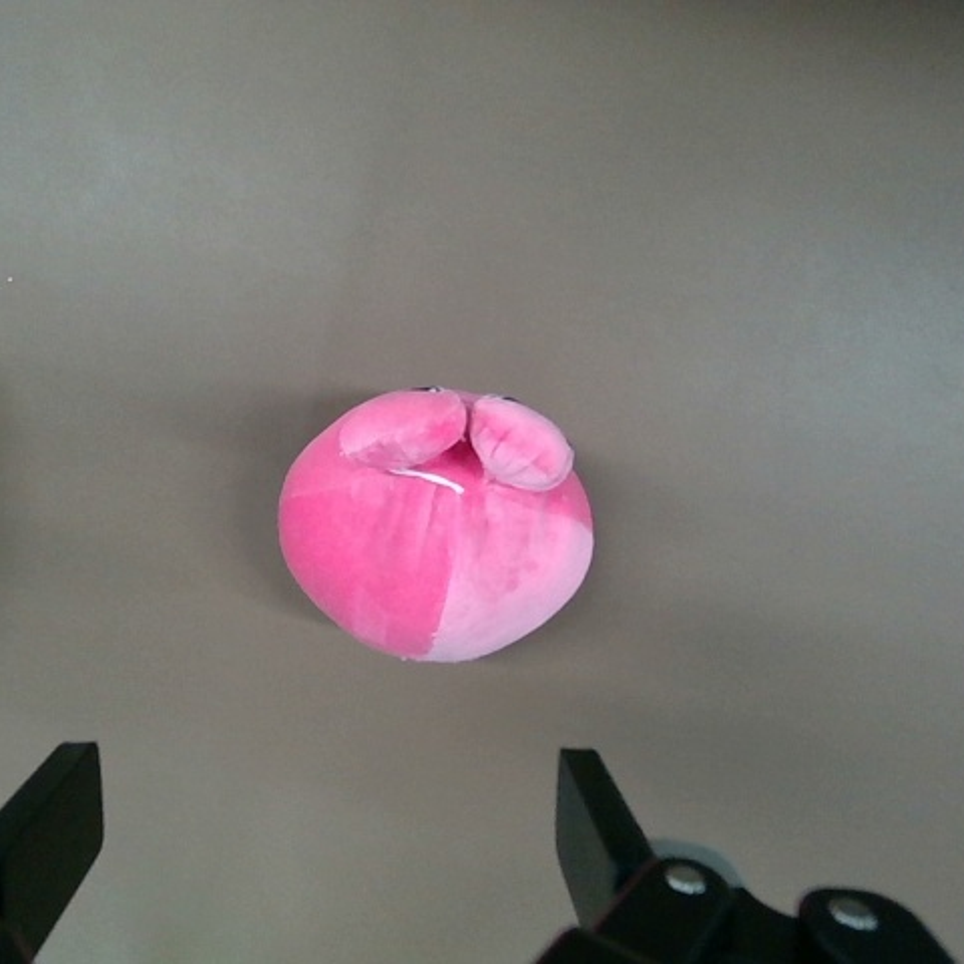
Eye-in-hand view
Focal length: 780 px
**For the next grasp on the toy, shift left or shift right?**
I'm going with right.

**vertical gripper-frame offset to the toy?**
Just 1.0 centimetres up.

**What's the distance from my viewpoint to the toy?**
I'd estimate 39.8 centimetres.

